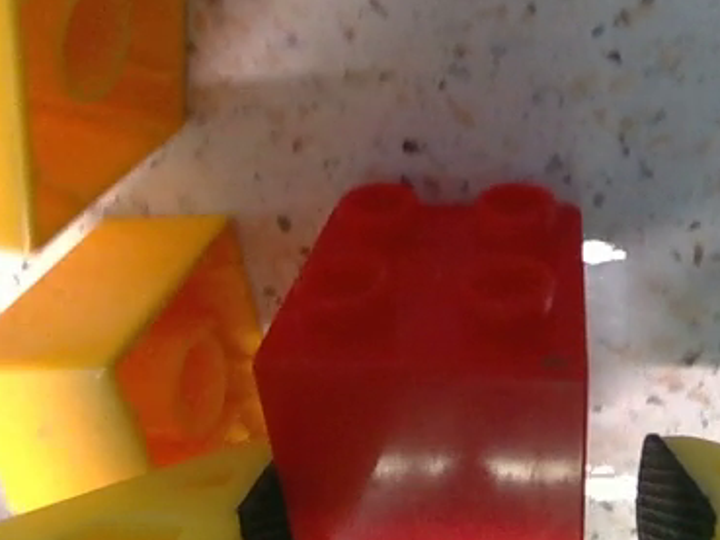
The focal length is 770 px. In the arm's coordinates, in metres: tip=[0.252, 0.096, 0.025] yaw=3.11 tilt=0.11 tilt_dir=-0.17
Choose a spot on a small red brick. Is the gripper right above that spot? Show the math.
Small red brick: at (438, 359)
Where the gripper would land: (472, 474)
Gap right in the image ≈ -0.002 m
Gap up in the image ≈ 0.025 m
Image right, in the arm's axes = (cos(yaw), sin(yaw)) = (cos(3.11), sin(3.11)) = (-1.000, 0.032)
Image up, in the arm's axes = (-sin(yaw), cos(yaw)) = (-0.032, -1.000)
Move = gap right * image right + gap up * image up = -0.002 * (-1.000, 0.032) + 0.025 * (-0.032, -1.000) = (0.001, -0.025) m
Target = tip + move = (0.252, 0.096) + (0.001, -0.025) = (0.253, 0.071) m
Length of the move = sqrt(0.001^2 + (-0.025)^2) = 0.025 m
Lined up (within 0.02 m)? 0.025 >= 0.02, so no
